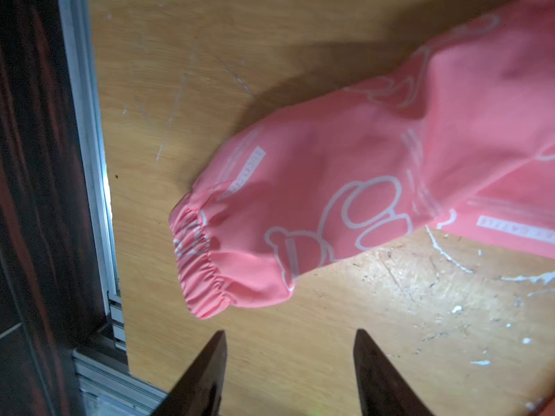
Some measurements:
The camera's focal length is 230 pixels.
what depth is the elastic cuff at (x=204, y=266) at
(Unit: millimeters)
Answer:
142
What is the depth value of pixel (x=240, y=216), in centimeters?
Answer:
13.5
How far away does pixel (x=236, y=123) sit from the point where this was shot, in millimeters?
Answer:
154
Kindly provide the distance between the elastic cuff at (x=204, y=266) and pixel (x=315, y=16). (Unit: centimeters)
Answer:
14.8
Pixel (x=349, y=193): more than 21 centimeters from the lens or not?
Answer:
no
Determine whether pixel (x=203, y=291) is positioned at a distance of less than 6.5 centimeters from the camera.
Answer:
no
